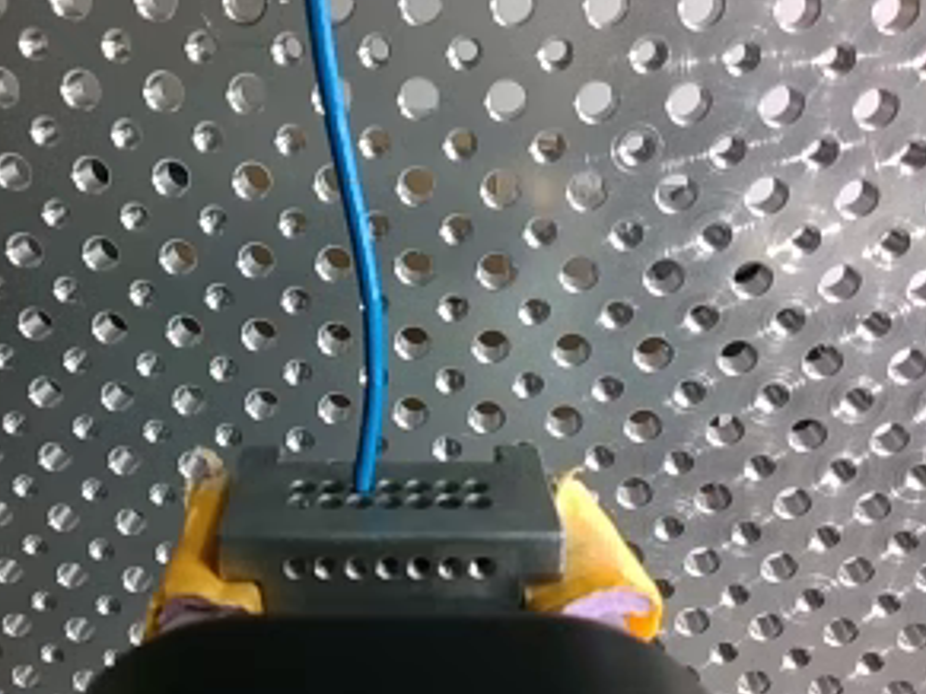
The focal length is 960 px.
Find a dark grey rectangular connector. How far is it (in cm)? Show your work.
Pixel: (431, 545)
Endpoints: (220, 533), (557, 529)
Size in pixels = sqrt((557 - 220)^2 + (533 - 529)^2) = 337 px
Real size ≈ 4.2 cm
Depth = focal length * real size / size in pixels = 960 * 4.2 / 337 = 12.0 cm
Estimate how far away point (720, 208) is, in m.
0.224
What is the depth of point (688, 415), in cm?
24.6
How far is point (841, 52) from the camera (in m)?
0.209
